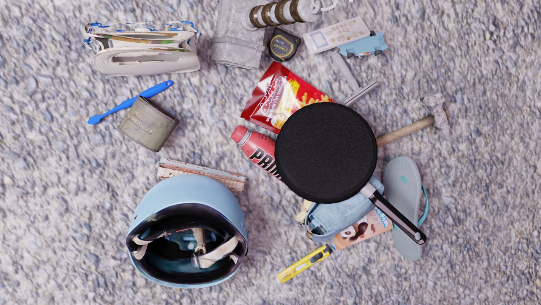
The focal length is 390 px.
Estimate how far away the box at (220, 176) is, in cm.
80.9
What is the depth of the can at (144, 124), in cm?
74.7
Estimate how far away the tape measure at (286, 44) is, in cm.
79.9
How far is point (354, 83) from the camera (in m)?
0.814
